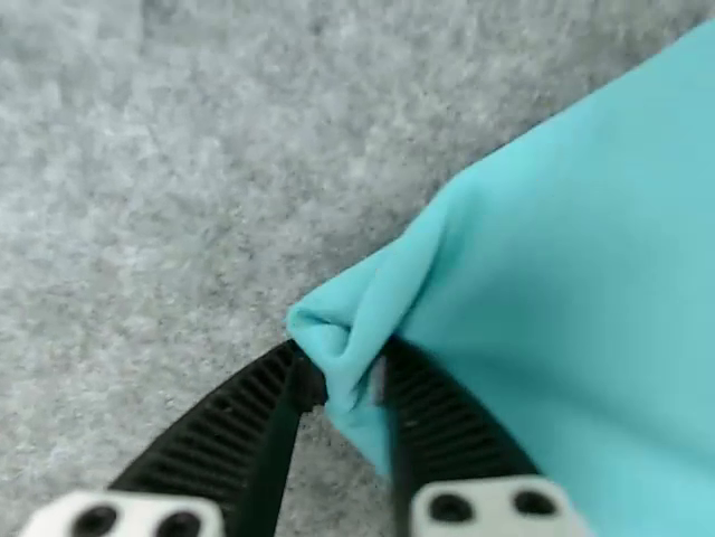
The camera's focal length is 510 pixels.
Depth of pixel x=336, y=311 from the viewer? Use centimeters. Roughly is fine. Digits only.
13
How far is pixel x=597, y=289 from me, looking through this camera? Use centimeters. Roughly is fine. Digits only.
14
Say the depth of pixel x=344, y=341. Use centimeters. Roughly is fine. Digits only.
13
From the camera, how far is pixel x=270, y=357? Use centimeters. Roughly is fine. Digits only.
12
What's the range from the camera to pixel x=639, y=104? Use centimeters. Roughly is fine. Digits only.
12
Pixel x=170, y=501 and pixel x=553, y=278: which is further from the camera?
pixel x=553, y=278
